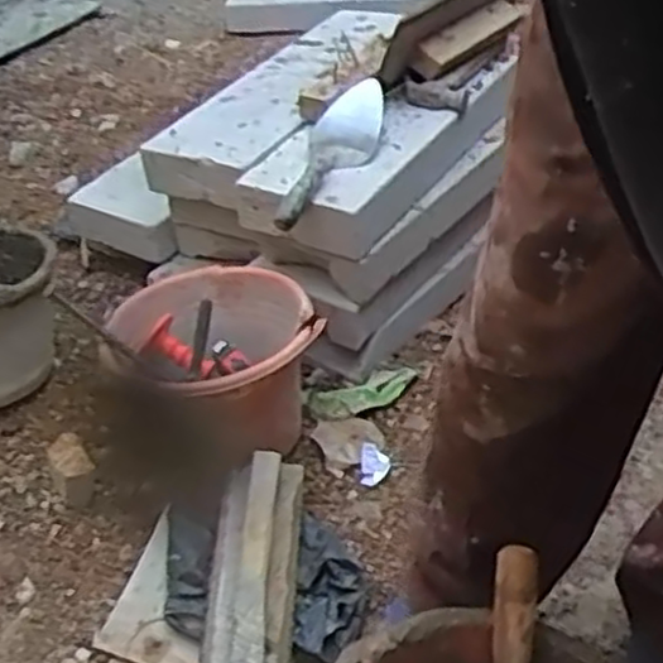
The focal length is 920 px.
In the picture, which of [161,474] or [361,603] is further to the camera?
[161,474]

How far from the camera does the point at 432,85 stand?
1.38 meters

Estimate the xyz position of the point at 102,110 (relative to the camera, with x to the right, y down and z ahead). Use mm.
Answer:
(-557, -537, 2229)

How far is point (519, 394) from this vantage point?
2.256 ft

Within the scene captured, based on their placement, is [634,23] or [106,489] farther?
[106,489]

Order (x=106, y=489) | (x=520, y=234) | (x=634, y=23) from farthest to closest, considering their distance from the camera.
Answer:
(x=106, y=489) > (x=520, y=234) > (x=634, y=23)

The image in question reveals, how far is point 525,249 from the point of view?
0.60 meters

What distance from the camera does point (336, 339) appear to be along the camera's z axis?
4.313 ft

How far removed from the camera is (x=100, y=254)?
165.0 centimetres

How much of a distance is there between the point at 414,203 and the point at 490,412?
2.124 ft

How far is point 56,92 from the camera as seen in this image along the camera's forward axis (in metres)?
2.37

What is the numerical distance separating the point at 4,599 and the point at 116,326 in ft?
1.22

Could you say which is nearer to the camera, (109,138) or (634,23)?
(634,23)

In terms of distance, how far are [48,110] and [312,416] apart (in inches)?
52.64

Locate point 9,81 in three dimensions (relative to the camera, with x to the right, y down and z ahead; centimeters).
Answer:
(-86.6, -67.2, 245.5)

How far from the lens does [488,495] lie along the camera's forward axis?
32.62 inches

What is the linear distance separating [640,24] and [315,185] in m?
1.01

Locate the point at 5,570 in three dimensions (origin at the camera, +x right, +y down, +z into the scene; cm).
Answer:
(-40.5, 29.7, 111.6)

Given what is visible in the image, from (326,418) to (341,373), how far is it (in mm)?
109

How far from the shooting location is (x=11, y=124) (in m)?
2.18

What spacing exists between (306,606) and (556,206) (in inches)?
24.63

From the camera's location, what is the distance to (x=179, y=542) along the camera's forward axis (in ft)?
3.50

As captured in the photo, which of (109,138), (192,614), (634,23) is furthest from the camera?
(109,138)
